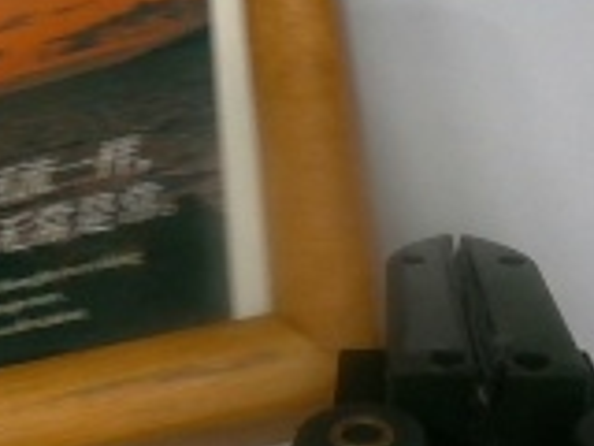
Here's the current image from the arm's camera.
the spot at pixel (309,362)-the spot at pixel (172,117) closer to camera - The spot at pixel (309,362)
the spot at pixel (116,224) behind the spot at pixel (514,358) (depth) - 4 cm
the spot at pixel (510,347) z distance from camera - 8 cm
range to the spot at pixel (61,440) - 11 cm
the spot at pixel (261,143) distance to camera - 12 cm
